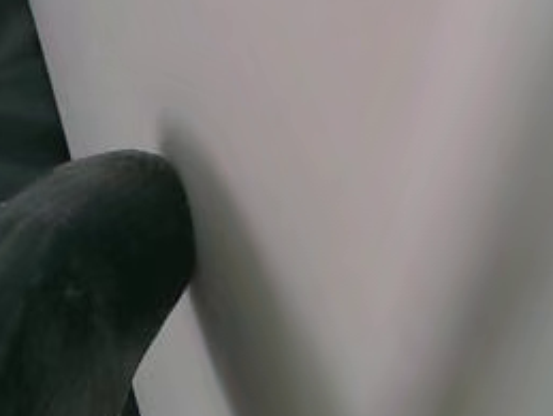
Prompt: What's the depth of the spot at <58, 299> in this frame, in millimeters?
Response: 71 mm

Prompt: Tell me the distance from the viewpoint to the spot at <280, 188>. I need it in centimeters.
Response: 7.6 cm

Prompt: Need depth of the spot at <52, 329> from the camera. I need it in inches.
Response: 2.7 in

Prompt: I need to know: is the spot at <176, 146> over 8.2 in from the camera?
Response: no

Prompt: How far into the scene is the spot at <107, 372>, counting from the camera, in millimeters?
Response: 79 mm

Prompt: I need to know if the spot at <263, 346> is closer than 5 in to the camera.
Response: yes

